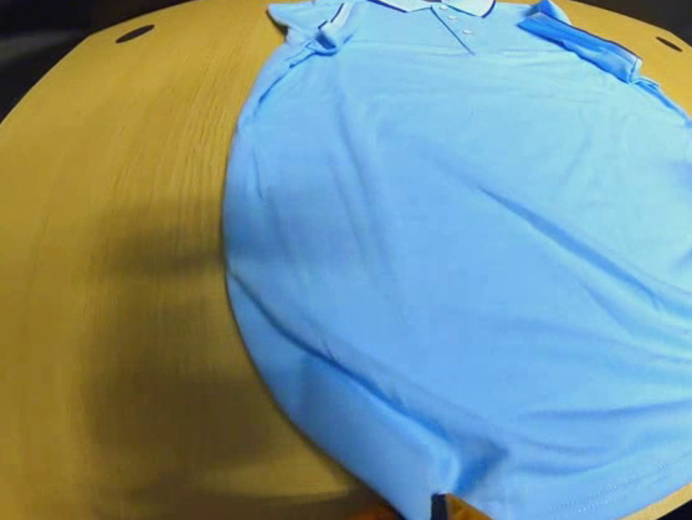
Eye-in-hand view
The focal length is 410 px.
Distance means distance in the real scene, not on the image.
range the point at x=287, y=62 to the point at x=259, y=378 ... 265 millimeters
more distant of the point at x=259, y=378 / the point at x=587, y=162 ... the point at x=587, y=162
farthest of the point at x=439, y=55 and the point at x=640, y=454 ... the point at x=439, y=55
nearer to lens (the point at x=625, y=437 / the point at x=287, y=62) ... the point at x=625, y=437
